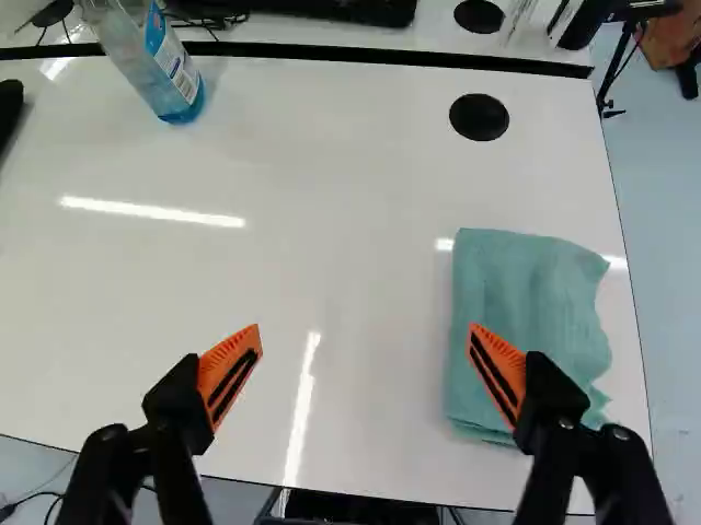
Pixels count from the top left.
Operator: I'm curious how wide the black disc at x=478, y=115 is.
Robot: 3.6 inches
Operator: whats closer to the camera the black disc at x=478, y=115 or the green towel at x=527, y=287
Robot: The green towel
